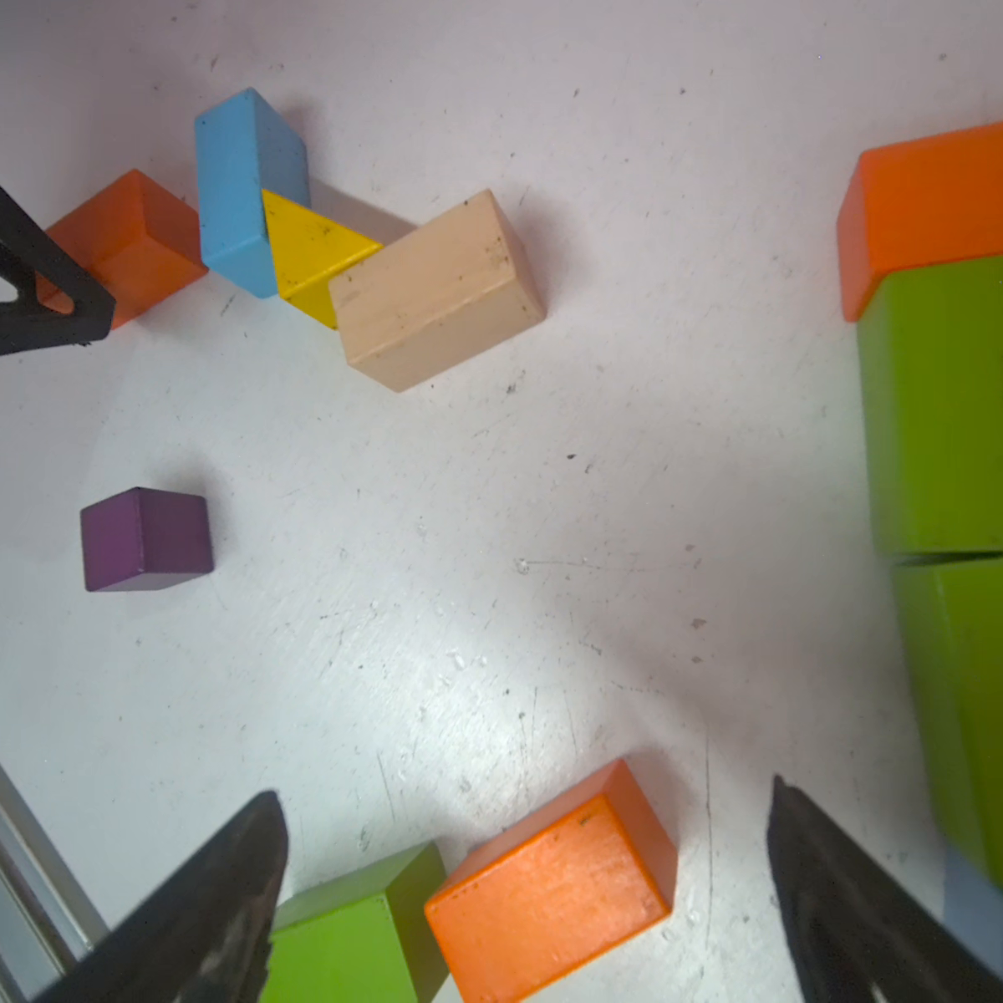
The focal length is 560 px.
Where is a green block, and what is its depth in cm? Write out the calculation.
Pixel: (957, 374)
Endpoints: (947, 264), (975, 552)
Apparent span = sqrt((975 - 947)^2 + (552 - 264)^2) = 289 px
Physical span: about 6.2 cm
Distance = focal length * physical span / apparent span = 560 * 6.2 / 289 = 12.0 cm
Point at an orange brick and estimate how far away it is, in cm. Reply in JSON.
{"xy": [567, 886], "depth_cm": 14.0}
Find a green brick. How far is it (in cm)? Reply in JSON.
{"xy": [350, 942], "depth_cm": 15.7}
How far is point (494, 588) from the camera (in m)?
0.187
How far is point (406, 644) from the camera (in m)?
0.195
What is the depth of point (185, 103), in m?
0.259
